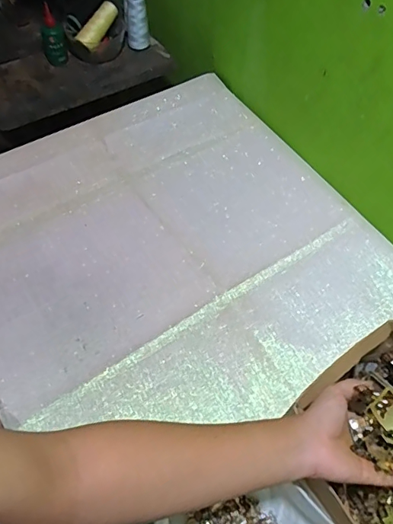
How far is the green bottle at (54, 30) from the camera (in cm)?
89.8
